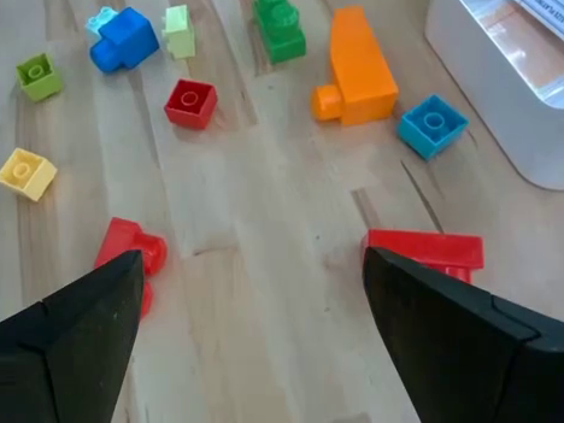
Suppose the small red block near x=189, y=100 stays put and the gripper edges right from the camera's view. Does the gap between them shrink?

No

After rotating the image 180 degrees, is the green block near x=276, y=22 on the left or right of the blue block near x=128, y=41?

Left

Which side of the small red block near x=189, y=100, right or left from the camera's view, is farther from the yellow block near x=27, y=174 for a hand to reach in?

Right

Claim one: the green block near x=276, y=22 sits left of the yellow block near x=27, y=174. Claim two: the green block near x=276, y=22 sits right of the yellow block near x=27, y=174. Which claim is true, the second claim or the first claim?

The second claim

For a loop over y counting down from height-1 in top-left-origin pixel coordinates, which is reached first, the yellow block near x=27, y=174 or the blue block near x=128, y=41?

The yellow block

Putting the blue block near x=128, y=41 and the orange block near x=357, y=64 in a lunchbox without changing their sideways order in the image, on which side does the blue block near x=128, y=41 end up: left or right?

Left

